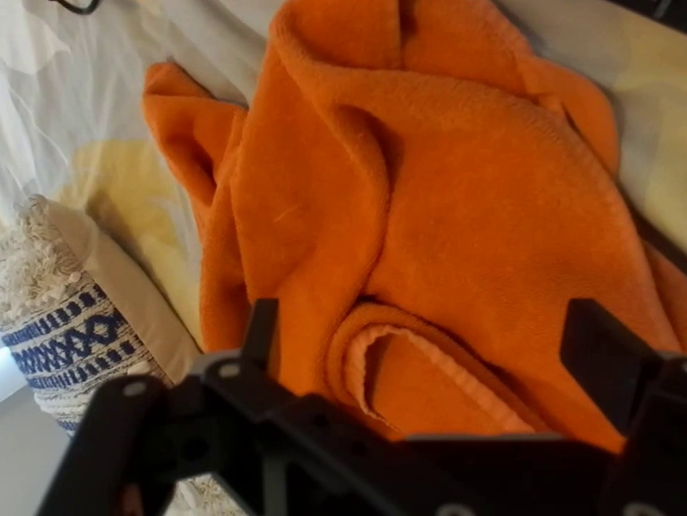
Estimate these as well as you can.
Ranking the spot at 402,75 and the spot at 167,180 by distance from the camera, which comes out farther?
The spot at 167,180
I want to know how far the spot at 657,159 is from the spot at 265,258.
~0.222 m
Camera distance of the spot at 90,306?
~0.567 m
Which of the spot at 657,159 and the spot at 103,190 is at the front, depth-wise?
The spot at 657,159
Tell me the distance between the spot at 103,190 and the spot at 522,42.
~0.516 m
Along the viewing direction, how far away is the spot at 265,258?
~0.346 m
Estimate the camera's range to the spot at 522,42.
~0.228 m
